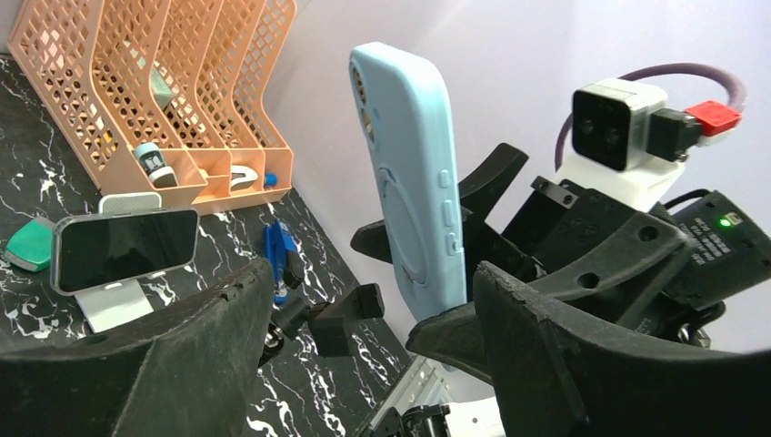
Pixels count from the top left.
Swinging the camera right or left would put the phone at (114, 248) farther from the centre of view. Which is it? Answer in JSON.
Answer:
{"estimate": "right"}
Suppose the lens faces south horizontally: is the small white stand at (114, 304) more to the west or east of the image centre? Answer in JSON.
Answer:
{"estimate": "east"}
Does hugging the left side of the frame give less or more clearance from the phone than hugging the right side? Answer in JSON.
Answer:
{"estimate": "less"}
